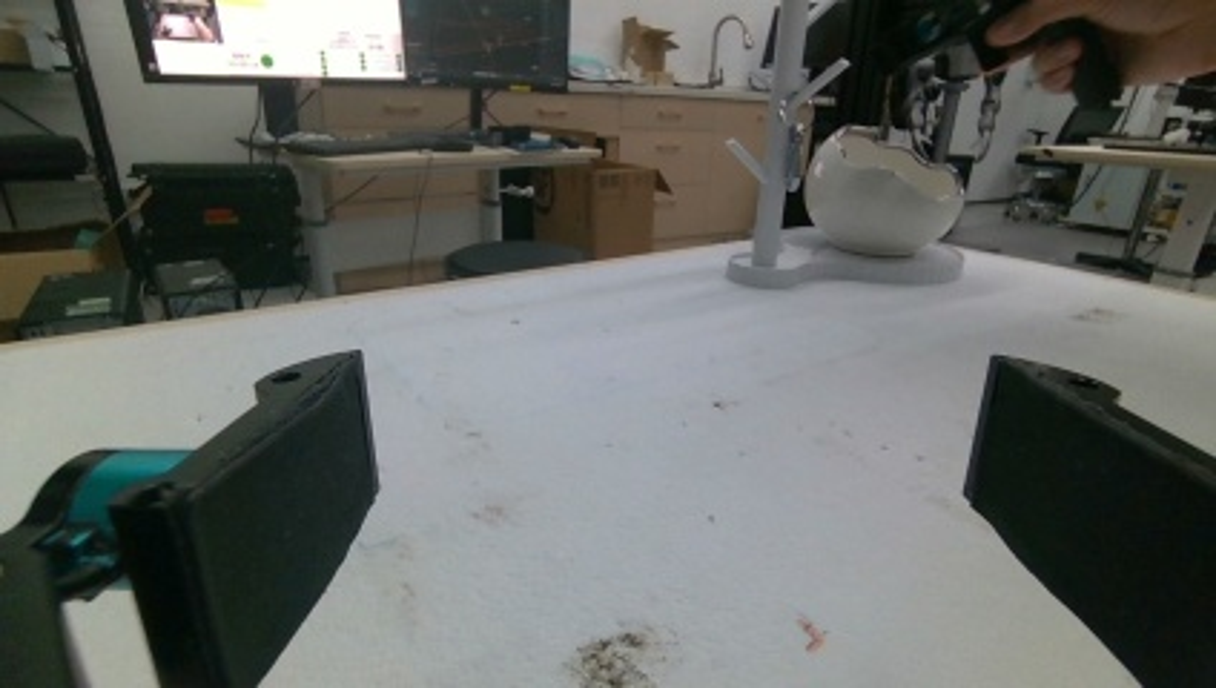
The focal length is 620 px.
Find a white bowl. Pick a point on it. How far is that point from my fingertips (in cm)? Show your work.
Where the fingertips would meet: pixel (661, 385), depth ≈ 11.4 cm
White bowl: pixel (884, 196), depth ≈ 51.3 cm
Forward = object depth - fingertip depth = 51.3 - 11.4 = 39.9 cm
Right of the fingertips ≈ 21.9 cm
Down from the fingertips ≈ -13.0 cm
Straight-line distance = √(forward² + right² + down²) = √(39.9² + 21.9² + (-13.0)²) = 47.3 cm
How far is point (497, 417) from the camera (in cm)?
28.3
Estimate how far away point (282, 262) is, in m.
2.215
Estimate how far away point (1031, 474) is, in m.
0.080
